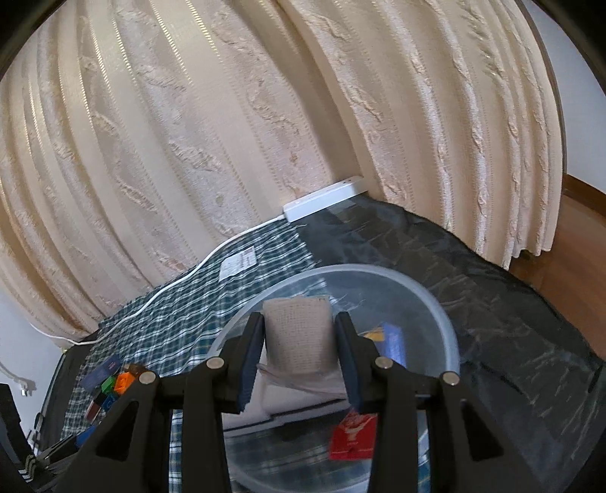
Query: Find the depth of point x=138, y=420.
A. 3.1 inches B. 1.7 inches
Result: B
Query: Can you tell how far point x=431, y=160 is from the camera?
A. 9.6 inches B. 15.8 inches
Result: B
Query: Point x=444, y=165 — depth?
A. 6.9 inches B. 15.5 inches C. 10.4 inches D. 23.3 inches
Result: B
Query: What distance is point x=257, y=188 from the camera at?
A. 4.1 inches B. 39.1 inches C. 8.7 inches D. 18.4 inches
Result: D
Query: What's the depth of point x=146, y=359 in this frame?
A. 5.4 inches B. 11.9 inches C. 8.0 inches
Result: B
